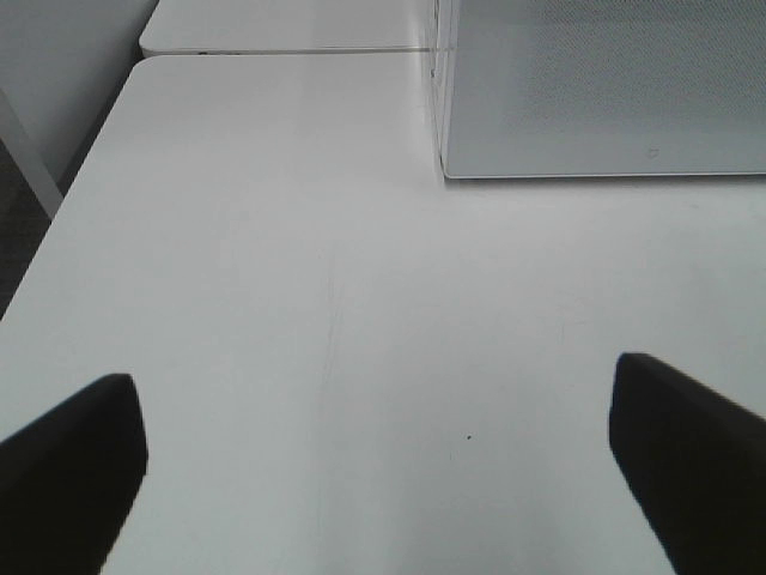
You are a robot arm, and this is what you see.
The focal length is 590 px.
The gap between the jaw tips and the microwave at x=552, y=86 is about 15.9 inches.
